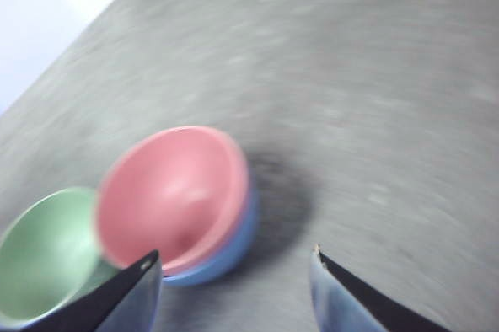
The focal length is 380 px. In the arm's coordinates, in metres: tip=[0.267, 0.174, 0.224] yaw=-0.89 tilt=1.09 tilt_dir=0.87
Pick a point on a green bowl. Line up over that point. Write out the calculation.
Green bowl: at (39, 256)
Spot straight below the gripper: below the picture
Offset right in the picture ≈ -0.300 m
Offset up in the picture ≈ 0.149 m
Picture right, in the arm's axes = (cos(yaw), sin(yaw)) = (cos(-0.89), sin(-0.89)) = (0.629, -0.777)
Picture up, in the arm's axes = (-sin(yaw), cos(yaw)) = (0.777, 0.629)
Move = offset right × picture right + offset up × picture up = -0.300 × (0.629, -0.777) + 0.149 × (0.777, 0.629) = (-0.073, 0.327) m
Goal = tip + move = (0.267, 0.174) + (-0.073, 0.327) = (0.194, 0.501) m
Distance to move = √((-0.073)² + 0.327²) = 0.335 m
Lined up before the move (within 0.02 m)? 0.335 ≥ 0.02, so no
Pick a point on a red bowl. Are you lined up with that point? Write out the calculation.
Red bowl: at (174, 196)
Spot straight below the gripper: below the picture
Offset right in the picture ≈ -0.130 m
Offset up in the picture ≈ 0.188 m
Picture right, in the arm's axes = (cos(yaw), sin(yaw)) = (cos(-0.89), sin(-0.89)) = (0.629, -0.777)
Picture up, in the arm's axes = (-sin(yaw), cos(yaw)) = (0.777, 0.629)
Move = offset right × picture right + offset up × picture up = -0.130 × (0.629, -0.777) + 0.188 × (0.777, 0.629) = (0.064, 0.219) m
Goal = tip + move = (0.267, 0.174) + (0.064, 0.219) = (0.331, 0.393) m
Distance to move = √(0.064² + 0.219²) = 0.228 m
Lined up (within 0.02 m)? 0.228 ≥ 0.02, so no
